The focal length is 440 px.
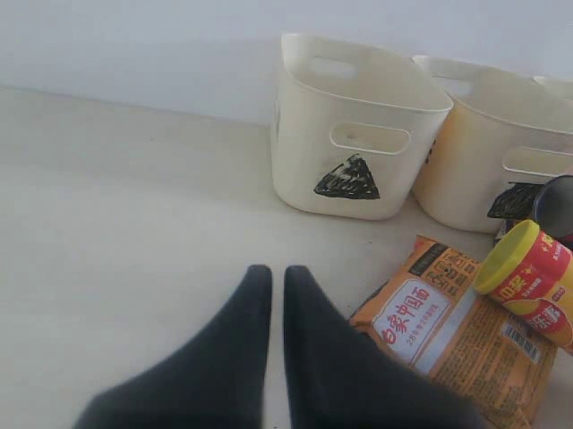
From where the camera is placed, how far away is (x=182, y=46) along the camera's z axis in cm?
61.3

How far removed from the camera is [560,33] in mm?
628

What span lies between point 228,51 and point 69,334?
0.435 meters

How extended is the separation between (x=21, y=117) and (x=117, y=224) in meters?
0.261

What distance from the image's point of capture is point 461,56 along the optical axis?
0.643 metres

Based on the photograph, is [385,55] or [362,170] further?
[385,55]

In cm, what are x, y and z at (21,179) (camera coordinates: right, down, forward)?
(-26.6, -1.5, 45.0)

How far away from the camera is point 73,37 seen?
605 millimetres

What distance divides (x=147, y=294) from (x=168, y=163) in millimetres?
217

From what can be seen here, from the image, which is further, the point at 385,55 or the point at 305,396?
the point at 385,55

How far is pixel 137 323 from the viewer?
32.5 centimetres

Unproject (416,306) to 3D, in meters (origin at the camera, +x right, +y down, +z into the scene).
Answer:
(0.103, 0.088, 0.347)

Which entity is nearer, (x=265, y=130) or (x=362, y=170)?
(x=362, y=170)

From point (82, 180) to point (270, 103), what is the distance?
301 millimetres

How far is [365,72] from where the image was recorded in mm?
633

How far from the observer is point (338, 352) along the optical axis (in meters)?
0.070

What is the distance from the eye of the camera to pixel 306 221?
480mm
